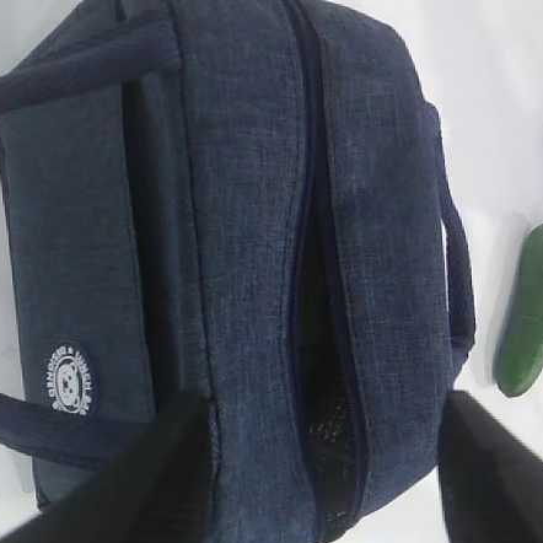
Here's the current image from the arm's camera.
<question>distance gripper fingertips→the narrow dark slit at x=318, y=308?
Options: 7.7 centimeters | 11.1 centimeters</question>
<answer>11.1 centimeters</answer>
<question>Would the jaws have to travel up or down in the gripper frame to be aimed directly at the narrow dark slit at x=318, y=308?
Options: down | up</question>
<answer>down</answer>
